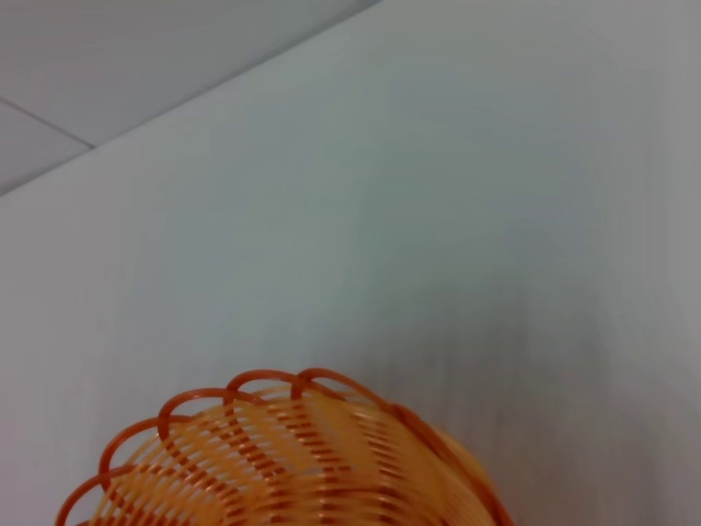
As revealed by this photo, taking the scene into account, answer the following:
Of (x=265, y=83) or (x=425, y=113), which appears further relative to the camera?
(x=265, y=83)

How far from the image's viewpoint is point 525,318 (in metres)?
0.24

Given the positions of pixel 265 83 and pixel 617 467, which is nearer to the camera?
pixel 617 467

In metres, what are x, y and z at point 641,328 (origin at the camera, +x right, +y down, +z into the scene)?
(0.092, 0.021, 0.218)

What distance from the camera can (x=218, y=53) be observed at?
41.0 cm

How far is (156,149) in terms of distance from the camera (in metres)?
0.46

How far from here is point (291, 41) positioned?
1.294 ft

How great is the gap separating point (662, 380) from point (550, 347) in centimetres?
3.8

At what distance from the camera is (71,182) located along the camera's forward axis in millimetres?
520

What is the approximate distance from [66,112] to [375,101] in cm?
26.1

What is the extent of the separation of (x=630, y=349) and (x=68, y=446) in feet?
1.08

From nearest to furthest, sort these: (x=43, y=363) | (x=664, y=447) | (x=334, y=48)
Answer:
(x=664, y=447), (x=334, y=48), (x=43, y=363)

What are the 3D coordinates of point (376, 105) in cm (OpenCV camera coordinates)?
(0.9, -8.0, 33.3)

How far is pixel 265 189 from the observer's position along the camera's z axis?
0.37 m

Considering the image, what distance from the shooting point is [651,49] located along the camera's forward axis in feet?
0.82

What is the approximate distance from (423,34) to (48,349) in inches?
12.66

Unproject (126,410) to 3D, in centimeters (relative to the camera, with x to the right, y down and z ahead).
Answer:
(-13.0, 8.2, 37.6)

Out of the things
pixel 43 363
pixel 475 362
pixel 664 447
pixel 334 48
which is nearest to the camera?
pixel 664 447

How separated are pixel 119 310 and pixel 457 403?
25.0cm

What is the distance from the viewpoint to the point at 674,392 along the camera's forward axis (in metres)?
0.20

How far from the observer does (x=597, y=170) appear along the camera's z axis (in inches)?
9.68

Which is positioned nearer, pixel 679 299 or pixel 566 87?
pixel 679 299

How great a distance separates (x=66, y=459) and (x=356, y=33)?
298 millimetres
